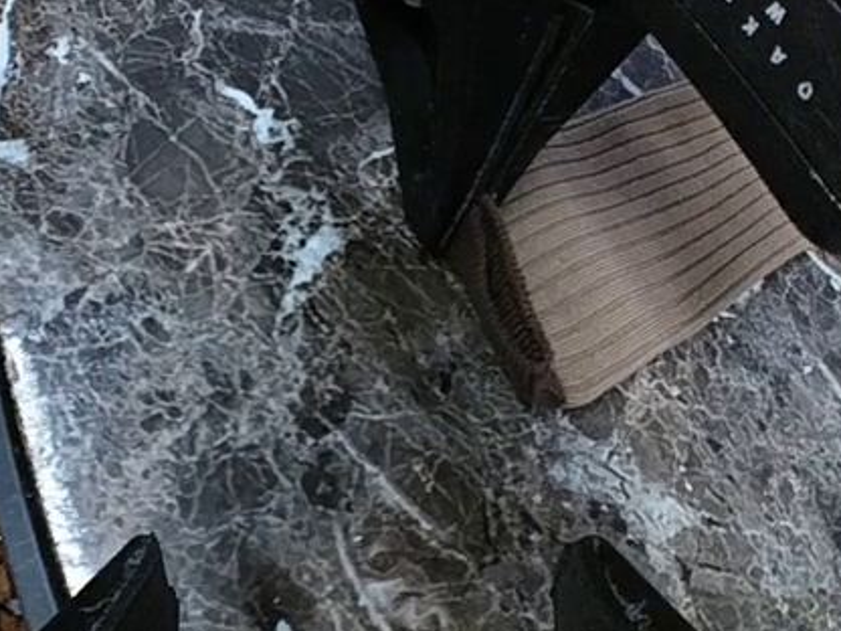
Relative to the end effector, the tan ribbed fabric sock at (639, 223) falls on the right.
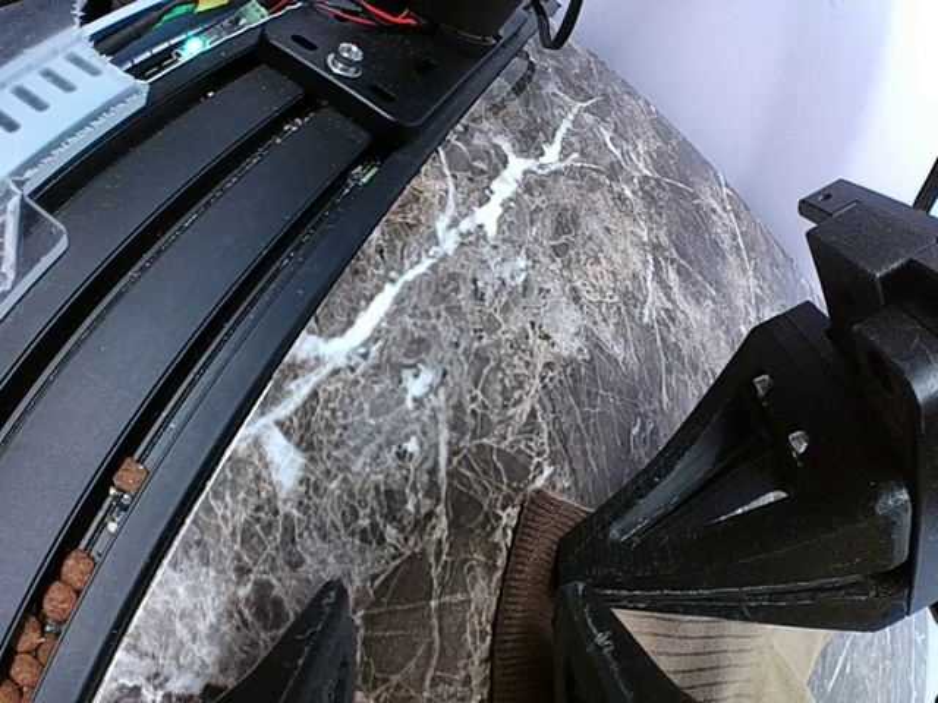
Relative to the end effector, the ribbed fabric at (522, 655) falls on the right.
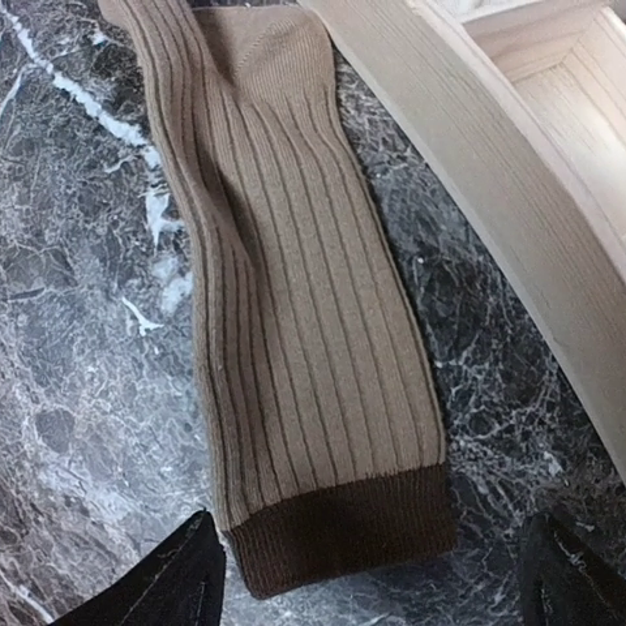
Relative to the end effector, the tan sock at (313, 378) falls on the left.
